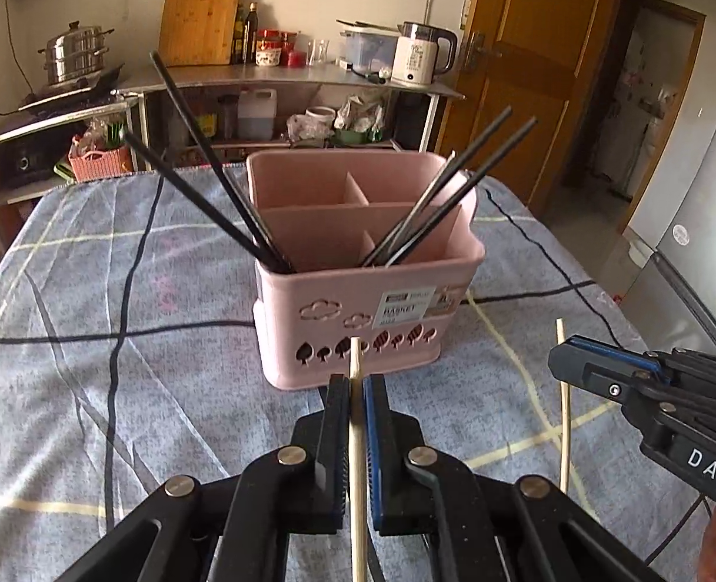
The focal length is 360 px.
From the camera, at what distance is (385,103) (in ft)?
4.739

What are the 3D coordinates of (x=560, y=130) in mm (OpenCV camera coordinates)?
(1013, -802, 1478)

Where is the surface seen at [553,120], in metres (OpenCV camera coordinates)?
(0.951, -0.829, 1.429)

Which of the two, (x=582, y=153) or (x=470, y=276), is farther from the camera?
(x=582, y=153)

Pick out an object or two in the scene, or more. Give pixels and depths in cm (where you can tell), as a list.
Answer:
- pale wooden chopstick [358, 468]
- blue checked cloth [70, 380]: 21.6 cm
- pink divided basket [305, 303]: 20.7 cm
- kettle [420, 53]: 101.6 cm
- wooden door [535, 56]: 116.8 cm
- steamer pot [73, 53]

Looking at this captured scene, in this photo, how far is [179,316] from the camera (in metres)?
0.286

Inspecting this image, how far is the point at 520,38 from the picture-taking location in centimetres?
109.9

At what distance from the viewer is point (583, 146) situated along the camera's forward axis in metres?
2.589

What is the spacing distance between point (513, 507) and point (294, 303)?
6.37 inches

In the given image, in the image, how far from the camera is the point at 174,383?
240 mm

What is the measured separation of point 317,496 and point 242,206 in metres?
0.151

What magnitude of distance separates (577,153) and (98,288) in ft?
11.143

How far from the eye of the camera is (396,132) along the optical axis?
5.039ft

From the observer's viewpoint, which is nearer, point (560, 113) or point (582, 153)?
point (560, 113)

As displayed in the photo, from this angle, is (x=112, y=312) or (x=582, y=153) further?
(x=582, y=153)

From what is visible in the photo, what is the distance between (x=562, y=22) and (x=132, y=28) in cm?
181.4

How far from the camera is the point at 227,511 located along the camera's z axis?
0.064 m

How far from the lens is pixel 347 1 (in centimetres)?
116.6
